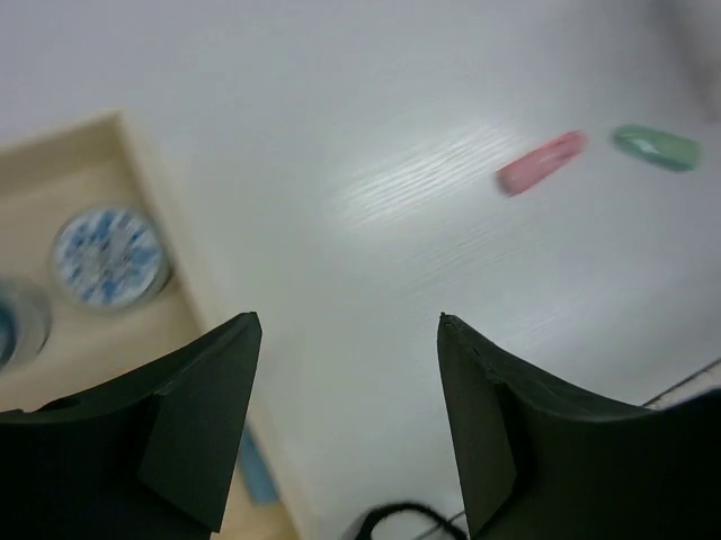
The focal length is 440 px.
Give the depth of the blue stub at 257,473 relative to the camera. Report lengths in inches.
13.2 inches

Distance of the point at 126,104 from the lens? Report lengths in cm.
33.3 centimeters

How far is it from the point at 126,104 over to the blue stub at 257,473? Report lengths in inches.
11.8 inches

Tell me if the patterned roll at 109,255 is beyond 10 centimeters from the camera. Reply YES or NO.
YES

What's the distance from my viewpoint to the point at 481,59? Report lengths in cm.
38.4 centimeters

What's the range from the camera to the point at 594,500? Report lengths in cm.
5.5 centimeters

